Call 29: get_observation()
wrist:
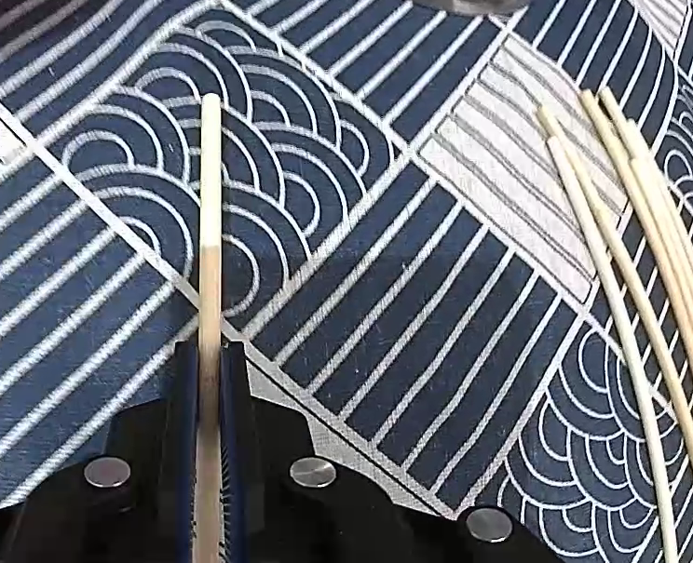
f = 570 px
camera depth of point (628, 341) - 0.173 m.
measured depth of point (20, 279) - 0.125 m.
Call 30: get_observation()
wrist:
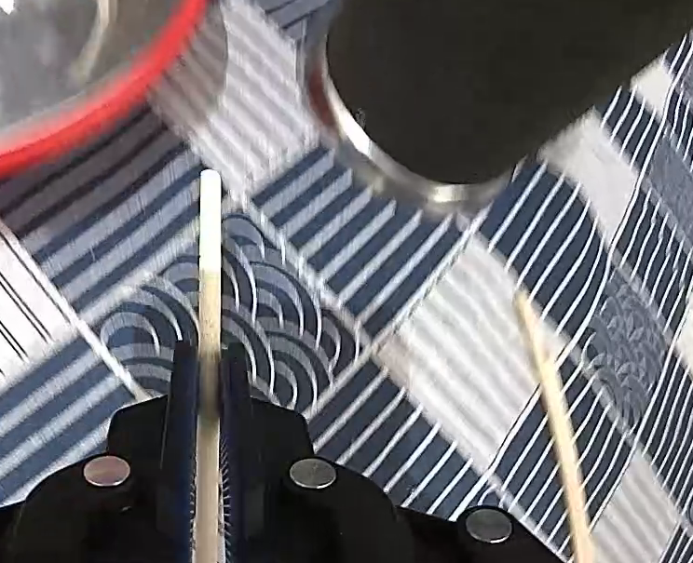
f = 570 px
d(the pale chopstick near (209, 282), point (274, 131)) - 0.107 m.
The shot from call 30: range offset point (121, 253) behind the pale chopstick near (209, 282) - 0.049 m.
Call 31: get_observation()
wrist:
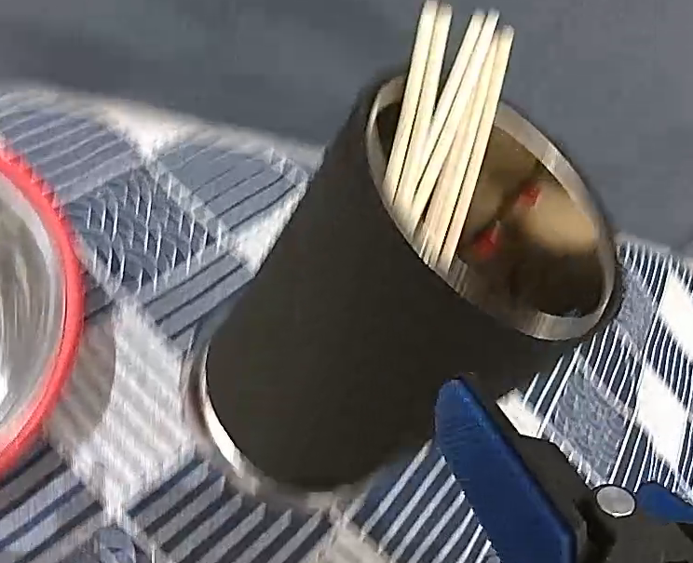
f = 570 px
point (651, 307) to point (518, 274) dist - 0.360 m.
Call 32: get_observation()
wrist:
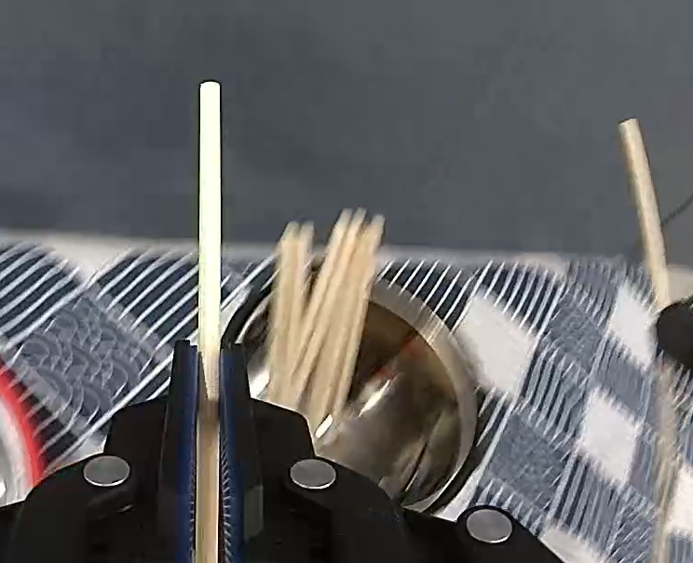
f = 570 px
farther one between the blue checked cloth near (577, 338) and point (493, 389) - The blue checked cloth near (577, 338).
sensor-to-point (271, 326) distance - 0.215 m.
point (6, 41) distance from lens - 0.221 m.
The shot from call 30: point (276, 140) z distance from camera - 0.222 m.
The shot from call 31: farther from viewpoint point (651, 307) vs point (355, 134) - Point (651, 307).
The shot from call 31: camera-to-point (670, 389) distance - 0.455 m.
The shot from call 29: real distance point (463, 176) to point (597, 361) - 0.073 m.
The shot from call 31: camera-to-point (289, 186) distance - 0.363 m.
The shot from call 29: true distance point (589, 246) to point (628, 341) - 0.034 m.
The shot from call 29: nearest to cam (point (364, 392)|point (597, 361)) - Point (364, 392).
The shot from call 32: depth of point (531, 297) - 0.518 m.
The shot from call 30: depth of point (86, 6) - 0.173 m.
